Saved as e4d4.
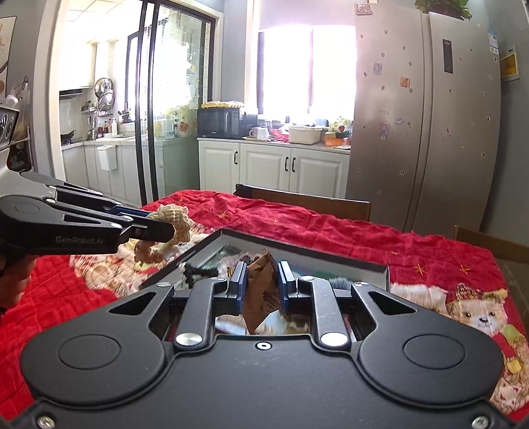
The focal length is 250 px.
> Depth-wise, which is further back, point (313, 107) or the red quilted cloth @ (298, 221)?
Point (313, 107).
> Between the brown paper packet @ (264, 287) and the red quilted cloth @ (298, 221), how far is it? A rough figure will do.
Around 47 cm, point to point.
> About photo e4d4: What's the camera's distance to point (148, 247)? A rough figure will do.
About 21 cm from the camera.
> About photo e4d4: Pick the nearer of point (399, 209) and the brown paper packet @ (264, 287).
The nearer one is the brown paper packet @ (264, 287).
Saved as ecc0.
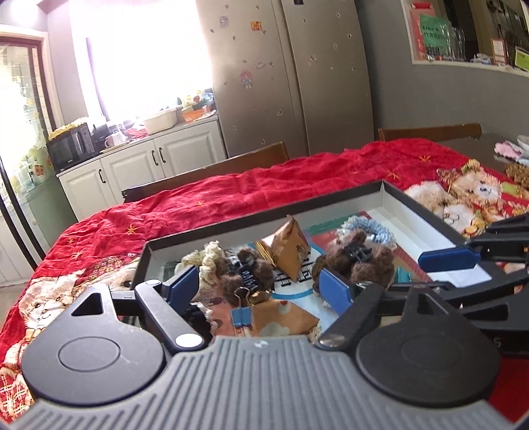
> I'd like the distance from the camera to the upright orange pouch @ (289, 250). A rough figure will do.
23 cm from the camera.
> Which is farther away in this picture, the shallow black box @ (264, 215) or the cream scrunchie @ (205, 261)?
The shallow black box is more distant.
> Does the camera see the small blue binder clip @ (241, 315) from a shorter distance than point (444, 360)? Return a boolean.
false
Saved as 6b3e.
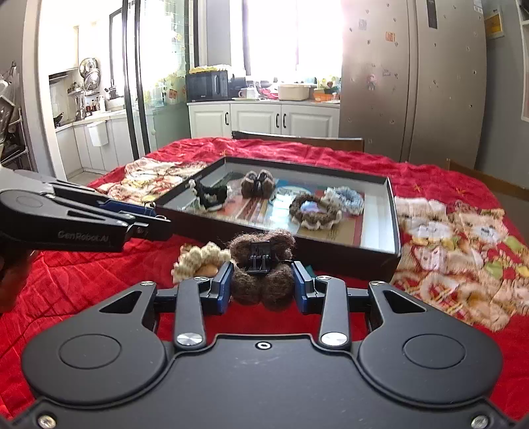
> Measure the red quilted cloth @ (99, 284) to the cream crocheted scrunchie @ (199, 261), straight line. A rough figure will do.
I'd say 14 cm.
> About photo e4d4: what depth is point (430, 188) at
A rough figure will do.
About 115 cm from the camera.
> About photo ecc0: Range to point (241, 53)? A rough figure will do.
107 cm.
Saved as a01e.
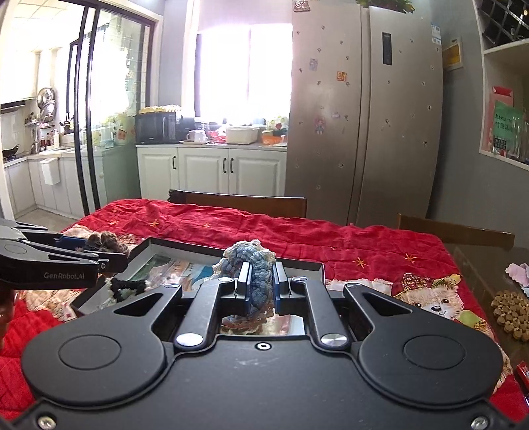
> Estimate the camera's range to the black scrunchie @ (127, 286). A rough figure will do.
That's 31 cm.
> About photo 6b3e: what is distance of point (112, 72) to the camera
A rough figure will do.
278 cm from the camera.
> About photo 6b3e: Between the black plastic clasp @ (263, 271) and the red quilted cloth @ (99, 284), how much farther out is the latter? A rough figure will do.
The red quilted cloth @ (99, 284) is 10 cm farther back.
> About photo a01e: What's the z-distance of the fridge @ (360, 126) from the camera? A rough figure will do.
The depth is 123 cm.
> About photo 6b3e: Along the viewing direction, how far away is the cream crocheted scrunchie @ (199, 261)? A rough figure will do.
Its depth is about 22 cm.
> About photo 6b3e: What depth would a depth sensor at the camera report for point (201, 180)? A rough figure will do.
About 44 cm from the camera.
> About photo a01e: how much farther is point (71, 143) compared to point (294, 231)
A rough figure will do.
Close to 192 cm.
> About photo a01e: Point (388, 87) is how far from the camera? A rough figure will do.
Approximately 112 cm.
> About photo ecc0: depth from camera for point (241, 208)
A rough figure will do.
Roughly 38 cm from the viewpoint.
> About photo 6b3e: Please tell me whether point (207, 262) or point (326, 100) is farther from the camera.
The more distant is point (326, 100).
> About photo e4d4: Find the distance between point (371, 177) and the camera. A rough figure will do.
The camera is 130 cm from point (371, 177).
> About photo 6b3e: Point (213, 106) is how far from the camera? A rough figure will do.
About 200 cm.
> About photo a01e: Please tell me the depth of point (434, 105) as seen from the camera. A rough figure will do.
Roughly 108 cm from the viewpoint.
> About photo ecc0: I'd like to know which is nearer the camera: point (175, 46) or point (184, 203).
I'd say point (184, 203).
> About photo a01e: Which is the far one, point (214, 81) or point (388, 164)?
I'd go with point (214, 81).
